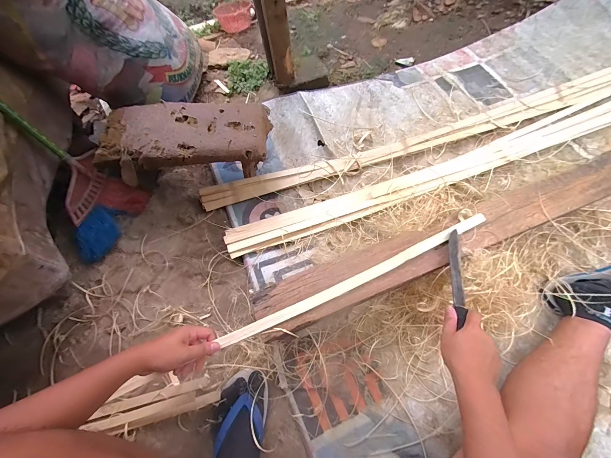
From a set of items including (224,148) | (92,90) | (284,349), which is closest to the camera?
(284,349)

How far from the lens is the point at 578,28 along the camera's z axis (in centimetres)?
101.3

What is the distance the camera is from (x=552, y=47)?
99.0cm

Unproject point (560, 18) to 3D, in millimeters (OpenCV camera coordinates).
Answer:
(987, -817, 1030)

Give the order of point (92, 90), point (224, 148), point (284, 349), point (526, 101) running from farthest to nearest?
1. point (526, 101)
2. point (92, 90)
3. point (224, 148)
4. point (284, 349)

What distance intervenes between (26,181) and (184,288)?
44.9 centimetres

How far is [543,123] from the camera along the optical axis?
86.5cm

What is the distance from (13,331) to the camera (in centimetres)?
63.4

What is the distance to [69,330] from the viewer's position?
66.8cm

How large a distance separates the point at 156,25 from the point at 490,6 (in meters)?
1.34

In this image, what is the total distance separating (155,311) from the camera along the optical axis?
669mm

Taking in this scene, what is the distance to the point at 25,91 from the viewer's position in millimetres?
686

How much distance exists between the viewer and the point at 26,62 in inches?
25.63

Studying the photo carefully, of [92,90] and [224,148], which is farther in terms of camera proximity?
[92,90]

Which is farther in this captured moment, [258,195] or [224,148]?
[258,195]

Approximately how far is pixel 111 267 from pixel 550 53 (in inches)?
64.35

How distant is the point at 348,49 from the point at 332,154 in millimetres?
594

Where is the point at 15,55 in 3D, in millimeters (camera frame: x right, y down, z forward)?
(-681, -409, 625)

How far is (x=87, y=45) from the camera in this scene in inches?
25.28

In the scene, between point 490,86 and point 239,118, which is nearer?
point 239,118

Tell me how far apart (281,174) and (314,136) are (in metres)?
0.21

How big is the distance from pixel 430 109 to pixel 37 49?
1.13 m

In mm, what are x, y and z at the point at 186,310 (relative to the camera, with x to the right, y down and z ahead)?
(-299, 204, 670)
